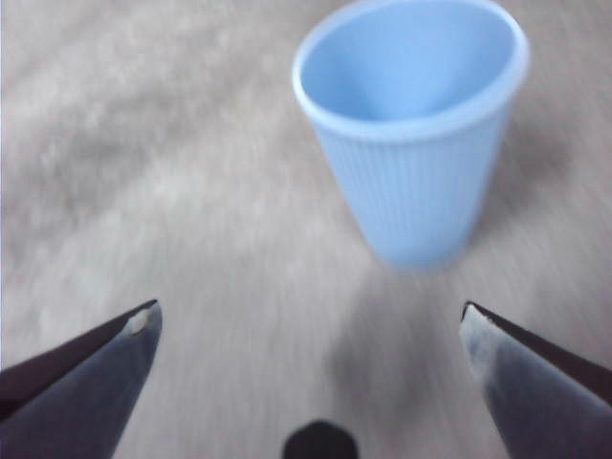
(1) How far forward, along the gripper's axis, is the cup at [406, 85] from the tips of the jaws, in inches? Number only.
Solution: 4.1
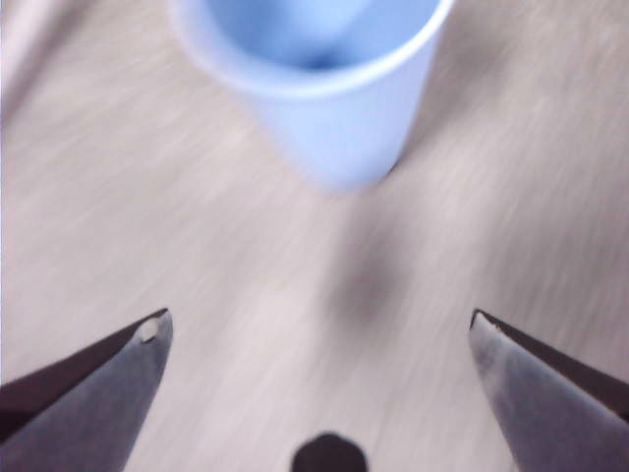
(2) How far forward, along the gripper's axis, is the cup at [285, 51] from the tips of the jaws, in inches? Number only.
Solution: 4.0
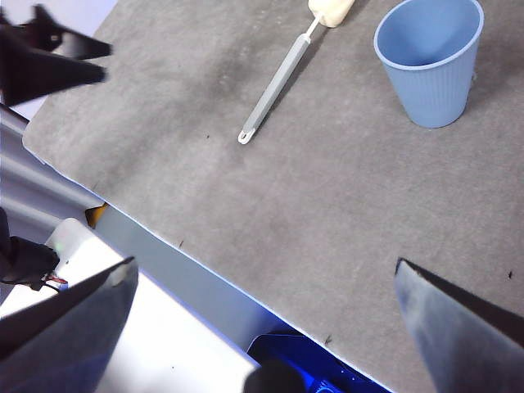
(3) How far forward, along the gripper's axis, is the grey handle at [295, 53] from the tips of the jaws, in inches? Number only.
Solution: 16.0
